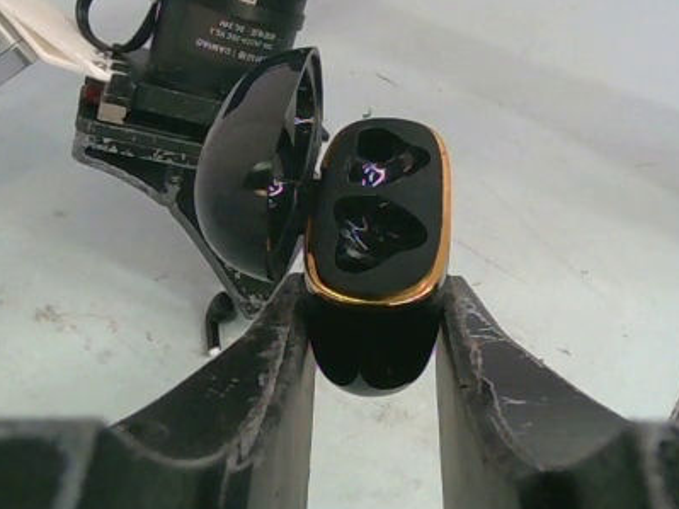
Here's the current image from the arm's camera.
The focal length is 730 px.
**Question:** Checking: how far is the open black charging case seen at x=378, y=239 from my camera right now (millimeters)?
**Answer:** Approximately 120 mm

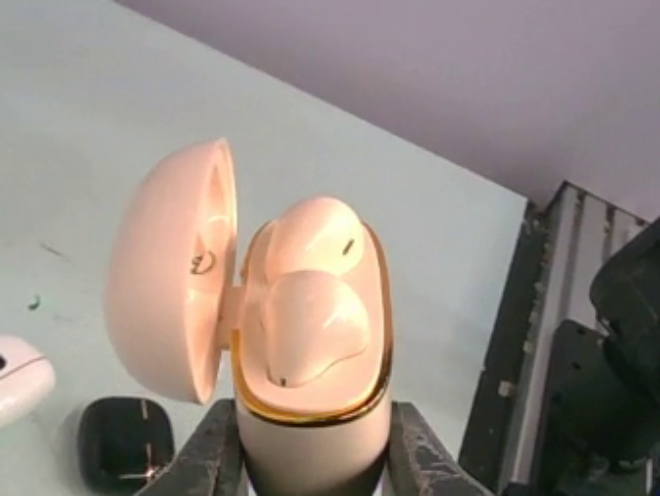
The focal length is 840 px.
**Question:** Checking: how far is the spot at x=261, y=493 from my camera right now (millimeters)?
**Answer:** Approximately 121 mm

